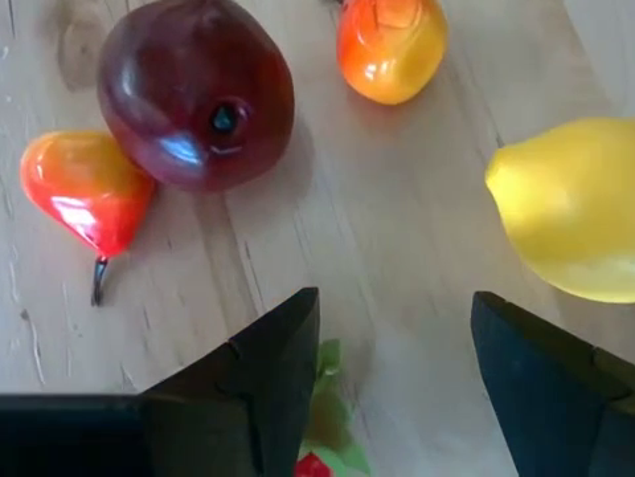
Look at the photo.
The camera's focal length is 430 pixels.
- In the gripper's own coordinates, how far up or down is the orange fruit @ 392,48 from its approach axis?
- 65 mm up
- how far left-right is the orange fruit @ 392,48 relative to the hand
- 1 mm left
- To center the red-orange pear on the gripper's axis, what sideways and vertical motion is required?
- 80 mm left; 31 mm up
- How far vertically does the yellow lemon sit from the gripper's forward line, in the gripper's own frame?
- 30 mm up
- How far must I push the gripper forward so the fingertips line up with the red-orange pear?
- 12 mm
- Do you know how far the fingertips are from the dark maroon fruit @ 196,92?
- 71 mm
